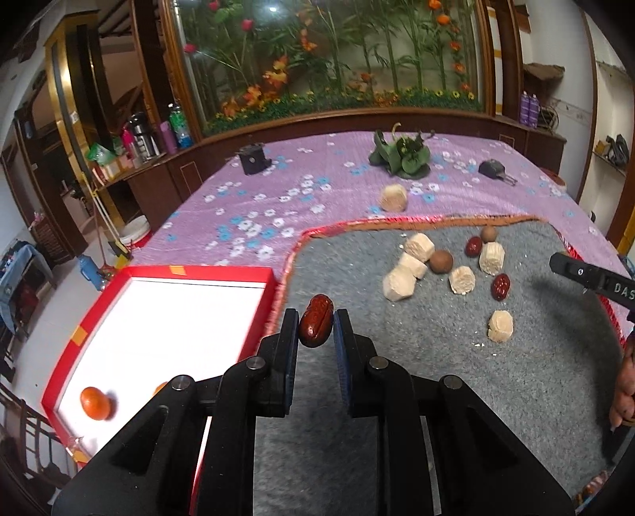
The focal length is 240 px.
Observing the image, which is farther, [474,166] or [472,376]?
[474,166]

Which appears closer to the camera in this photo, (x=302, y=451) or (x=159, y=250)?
(x=302, y=451)

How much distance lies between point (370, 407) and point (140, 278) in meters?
0.364

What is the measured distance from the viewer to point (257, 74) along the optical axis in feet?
3.454

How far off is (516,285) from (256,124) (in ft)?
4.667

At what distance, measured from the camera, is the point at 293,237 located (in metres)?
0.318

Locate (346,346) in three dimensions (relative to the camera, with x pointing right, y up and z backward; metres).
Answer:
(0.012, -0.033, -0.088)

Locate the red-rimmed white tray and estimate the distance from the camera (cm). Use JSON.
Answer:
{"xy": [171, 318], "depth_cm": 23.7}

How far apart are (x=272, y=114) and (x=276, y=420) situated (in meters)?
1.439

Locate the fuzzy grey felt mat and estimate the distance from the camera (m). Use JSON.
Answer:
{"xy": [466, 359], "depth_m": 0.155}

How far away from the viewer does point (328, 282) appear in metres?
0.242

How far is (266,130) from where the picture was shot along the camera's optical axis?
1.223 metres

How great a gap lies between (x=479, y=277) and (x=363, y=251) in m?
0.132

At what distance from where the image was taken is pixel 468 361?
15.3cm

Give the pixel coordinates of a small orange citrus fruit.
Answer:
(95, 403)

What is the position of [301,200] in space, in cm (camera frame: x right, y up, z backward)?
(-2.0, 9.7, -39.4)

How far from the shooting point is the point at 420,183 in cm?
37.6

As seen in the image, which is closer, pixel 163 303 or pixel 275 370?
pixel 275 370

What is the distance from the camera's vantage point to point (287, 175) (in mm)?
492

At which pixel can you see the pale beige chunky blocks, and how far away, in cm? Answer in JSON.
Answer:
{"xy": [399, 284], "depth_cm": 20.3}

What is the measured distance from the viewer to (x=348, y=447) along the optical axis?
0.413 feet
